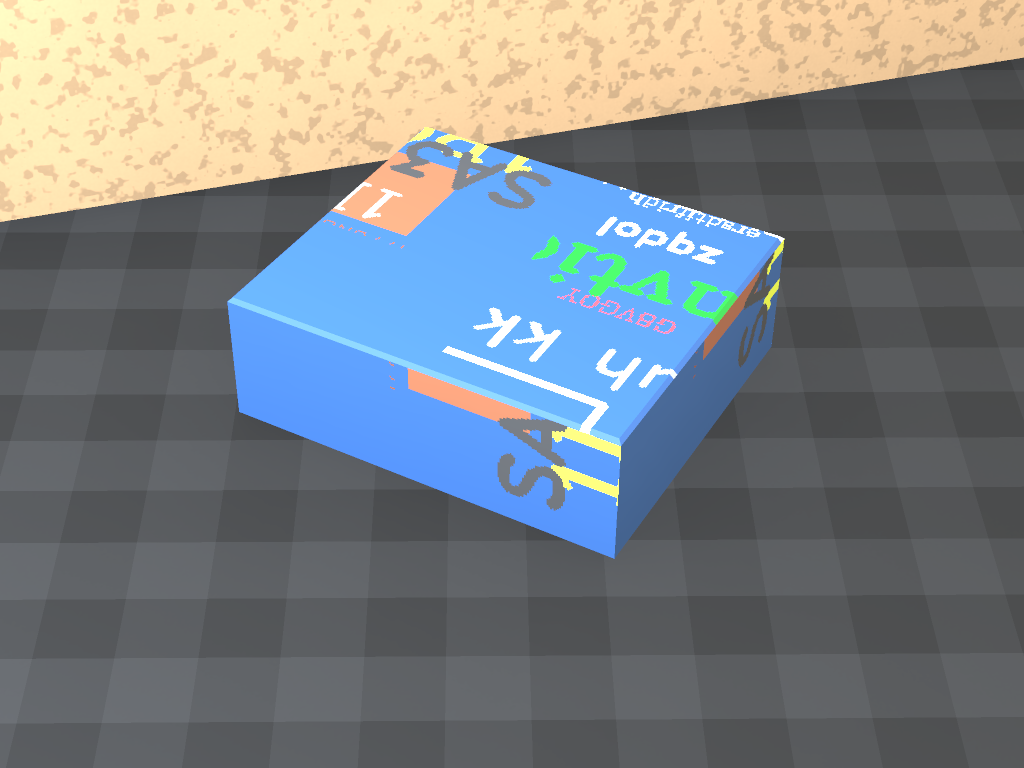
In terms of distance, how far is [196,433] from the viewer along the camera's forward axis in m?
0.372

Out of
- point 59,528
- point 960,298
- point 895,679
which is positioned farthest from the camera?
point 960,298

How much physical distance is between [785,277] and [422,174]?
0.083 meters

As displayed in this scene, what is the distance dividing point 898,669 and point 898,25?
0.196m

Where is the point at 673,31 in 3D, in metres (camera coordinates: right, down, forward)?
(0.038, -0.082, 0.446)

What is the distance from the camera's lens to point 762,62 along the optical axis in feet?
1.506

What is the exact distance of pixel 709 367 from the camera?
35.9cm

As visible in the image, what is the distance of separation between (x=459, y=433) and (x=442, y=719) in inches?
2.19

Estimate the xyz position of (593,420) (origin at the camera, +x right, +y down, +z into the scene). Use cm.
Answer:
(1.4, 0.6, 33.2)

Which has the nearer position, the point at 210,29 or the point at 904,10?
the point at 210,29

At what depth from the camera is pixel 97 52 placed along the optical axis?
40.5 centimetres

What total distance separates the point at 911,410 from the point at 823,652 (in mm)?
70

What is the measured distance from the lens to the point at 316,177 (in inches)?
17.42

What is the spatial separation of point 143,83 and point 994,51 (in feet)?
0.697

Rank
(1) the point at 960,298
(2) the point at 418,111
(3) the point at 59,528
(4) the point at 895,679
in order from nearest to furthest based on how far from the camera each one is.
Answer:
(4) the point at 895,679 → (3) the point at 59,528 → (1) the point at 960,298 → (2) the point at 418,111

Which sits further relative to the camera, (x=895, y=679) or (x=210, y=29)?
(x=210, y=29)

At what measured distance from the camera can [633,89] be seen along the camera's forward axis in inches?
17.81

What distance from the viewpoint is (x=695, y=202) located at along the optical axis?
436 mm

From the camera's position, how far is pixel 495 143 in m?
0.454

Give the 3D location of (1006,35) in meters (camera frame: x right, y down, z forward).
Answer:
(0.124, -0.087, 0.477)

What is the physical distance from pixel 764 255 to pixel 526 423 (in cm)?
6.6

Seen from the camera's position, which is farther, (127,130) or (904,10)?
(904,10)

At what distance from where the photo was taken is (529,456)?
0.341 meters
